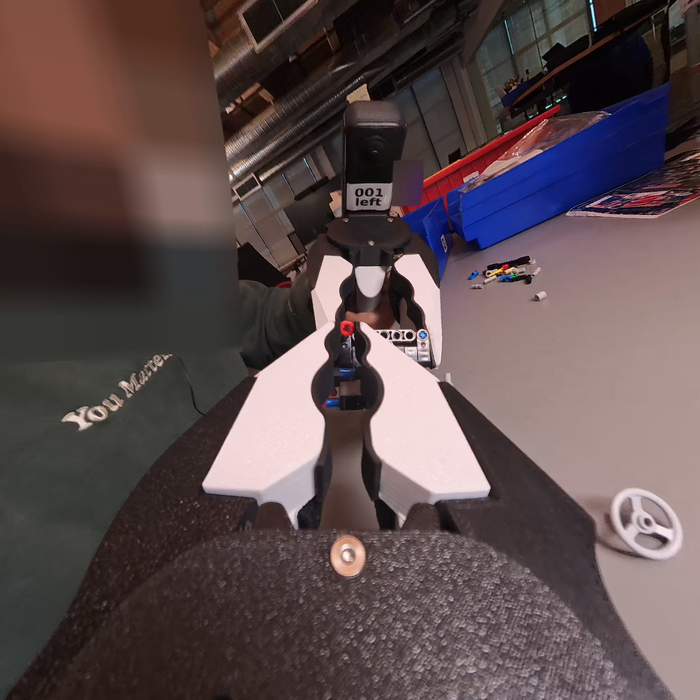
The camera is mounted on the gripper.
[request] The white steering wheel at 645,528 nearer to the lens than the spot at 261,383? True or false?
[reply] false
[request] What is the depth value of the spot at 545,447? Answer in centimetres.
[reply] It's roughly 16.7 cm from the lens.
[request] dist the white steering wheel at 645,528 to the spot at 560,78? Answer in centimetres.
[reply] 372.7 cm
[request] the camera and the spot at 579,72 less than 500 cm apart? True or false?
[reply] true
